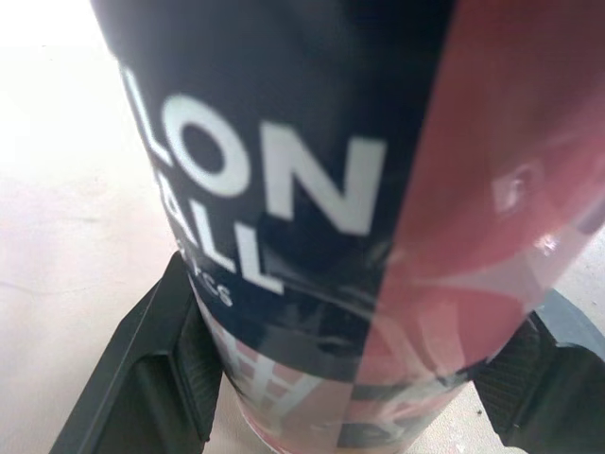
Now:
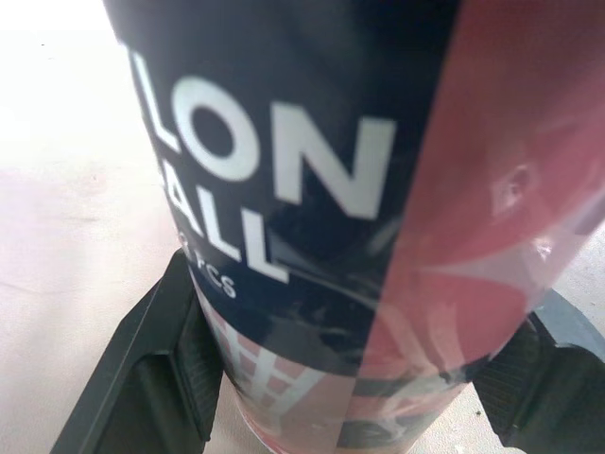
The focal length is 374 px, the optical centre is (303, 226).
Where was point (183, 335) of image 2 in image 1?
on the gripper
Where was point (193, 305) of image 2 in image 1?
[192, 306]
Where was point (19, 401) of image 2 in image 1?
[19, 399]
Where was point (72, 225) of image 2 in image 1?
[73, 226]
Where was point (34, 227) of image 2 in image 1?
[35, 228]
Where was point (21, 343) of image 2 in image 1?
[22, 343]
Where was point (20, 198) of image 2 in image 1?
[22, 199]
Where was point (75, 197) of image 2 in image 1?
[75, 198]
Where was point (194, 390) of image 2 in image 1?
on the gripper
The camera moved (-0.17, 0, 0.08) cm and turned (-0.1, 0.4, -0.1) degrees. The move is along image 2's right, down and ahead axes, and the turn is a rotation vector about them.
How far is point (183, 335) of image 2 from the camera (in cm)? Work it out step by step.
In image 1: it moves with the camera, so can't triangulate
Estimated depth ≈ 6.0 cm
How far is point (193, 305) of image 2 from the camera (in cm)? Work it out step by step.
In image 1: (192, 306)
Lens distortion: small
With the camera's turn undone = (192, 306) rotated by (0.1, -0.4, 0.1) degrees = (189, 305)
Disparity in x = 189 - 193 = -4 px, too small to triangulate
Estimated depth ≈ 6.4 cm
